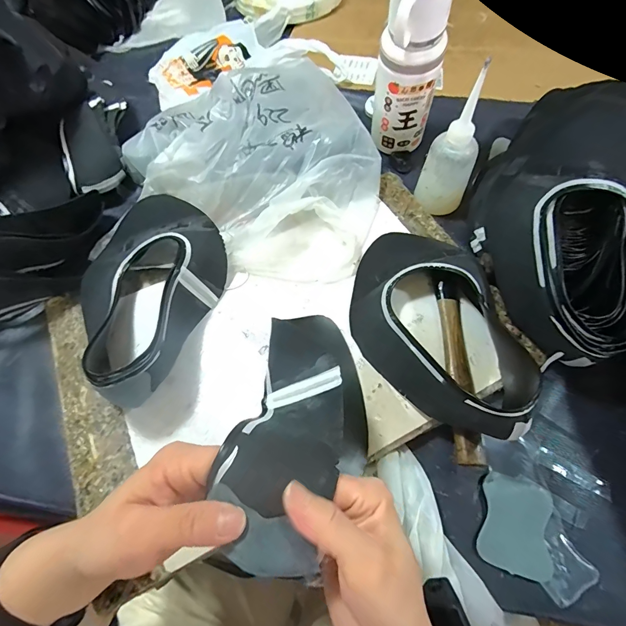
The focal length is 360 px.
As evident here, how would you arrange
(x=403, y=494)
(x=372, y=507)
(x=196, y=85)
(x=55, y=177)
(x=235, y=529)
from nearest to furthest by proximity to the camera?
(x=235, y=529)
(x=372, y=507)
(x=403, y=494)
(x=55, y=177)
(x=196, y=85)

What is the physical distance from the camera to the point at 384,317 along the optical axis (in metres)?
0.38

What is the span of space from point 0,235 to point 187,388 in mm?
275

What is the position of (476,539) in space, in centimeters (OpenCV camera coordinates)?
(14.5, 20.2, 31.6)

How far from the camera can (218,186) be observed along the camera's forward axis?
46.0 cm

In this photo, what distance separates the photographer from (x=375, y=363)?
37.8cm

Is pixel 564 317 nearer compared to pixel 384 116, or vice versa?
pixel 564 317

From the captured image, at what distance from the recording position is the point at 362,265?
437 millimetres

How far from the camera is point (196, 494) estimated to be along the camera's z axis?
20.5 cm

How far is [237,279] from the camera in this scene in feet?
1.43

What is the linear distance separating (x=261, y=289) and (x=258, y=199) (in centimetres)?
13.3

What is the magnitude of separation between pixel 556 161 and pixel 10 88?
24.98 inches

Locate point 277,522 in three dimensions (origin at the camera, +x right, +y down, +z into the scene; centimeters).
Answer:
(-1.9, 11.3, 19.1)

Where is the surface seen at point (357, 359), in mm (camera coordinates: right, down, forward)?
(48, 50, 384)

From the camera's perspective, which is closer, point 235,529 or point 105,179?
point 235,529

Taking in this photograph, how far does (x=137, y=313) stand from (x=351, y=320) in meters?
0.25

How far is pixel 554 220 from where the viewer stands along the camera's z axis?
1.207 ft

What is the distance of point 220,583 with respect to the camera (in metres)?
0.41

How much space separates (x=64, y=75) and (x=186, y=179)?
0.28 m

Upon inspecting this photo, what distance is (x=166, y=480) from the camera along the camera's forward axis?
0.20m

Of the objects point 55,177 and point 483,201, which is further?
point 55,177

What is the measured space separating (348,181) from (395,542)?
0.41 m

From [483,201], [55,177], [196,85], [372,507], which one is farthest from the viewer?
[196,85]
